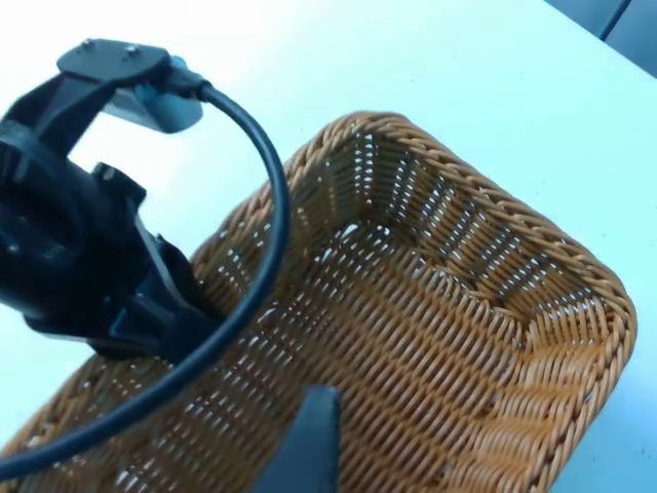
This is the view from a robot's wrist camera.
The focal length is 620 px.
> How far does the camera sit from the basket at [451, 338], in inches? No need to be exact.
Roughly 15 inches.
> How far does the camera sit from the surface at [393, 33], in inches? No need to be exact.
Roughly 18 inches.
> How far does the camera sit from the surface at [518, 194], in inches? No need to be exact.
Roughly 17 inches.
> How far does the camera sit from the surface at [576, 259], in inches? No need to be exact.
Roughly 13 inches.
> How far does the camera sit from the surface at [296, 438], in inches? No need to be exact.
Roughly 4 inches.
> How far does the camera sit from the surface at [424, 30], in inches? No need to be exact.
Roughly 18 inches.
